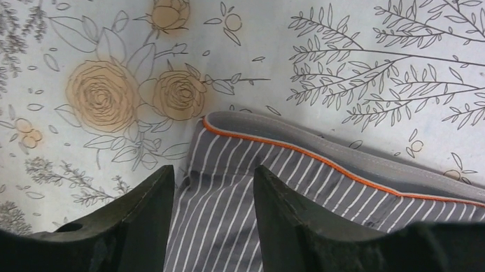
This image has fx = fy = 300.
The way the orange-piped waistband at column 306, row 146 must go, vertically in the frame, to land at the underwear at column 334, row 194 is down.
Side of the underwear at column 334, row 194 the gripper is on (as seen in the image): left
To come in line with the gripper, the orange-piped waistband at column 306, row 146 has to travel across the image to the left.
